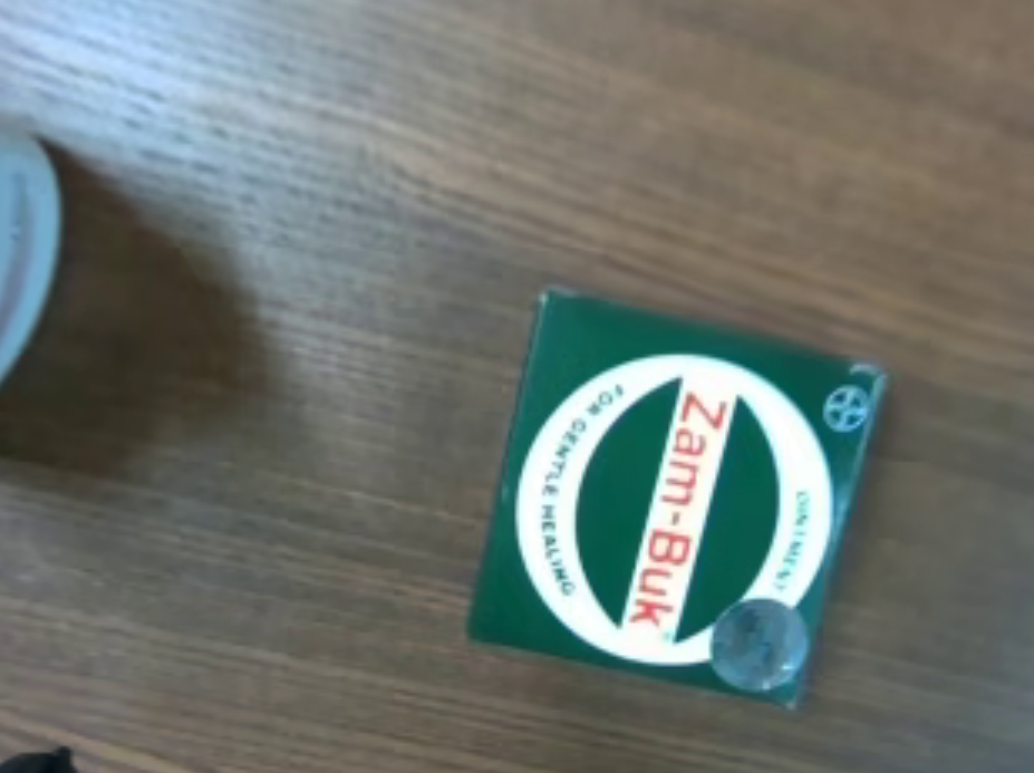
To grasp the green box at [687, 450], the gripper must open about 6.0 centimetres.
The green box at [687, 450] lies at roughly 19.0 centimetres from the camera.
